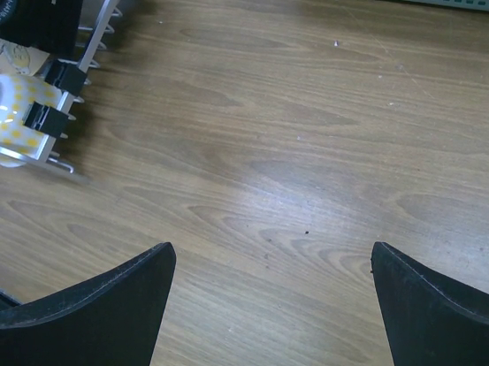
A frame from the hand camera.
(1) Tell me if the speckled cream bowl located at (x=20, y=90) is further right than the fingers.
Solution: No.
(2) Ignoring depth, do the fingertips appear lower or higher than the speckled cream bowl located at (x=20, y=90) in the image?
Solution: Lower.
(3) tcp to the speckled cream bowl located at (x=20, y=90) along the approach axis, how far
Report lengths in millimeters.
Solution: 269 millimeters.
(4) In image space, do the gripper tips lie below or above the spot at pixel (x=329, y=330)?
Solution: Above.
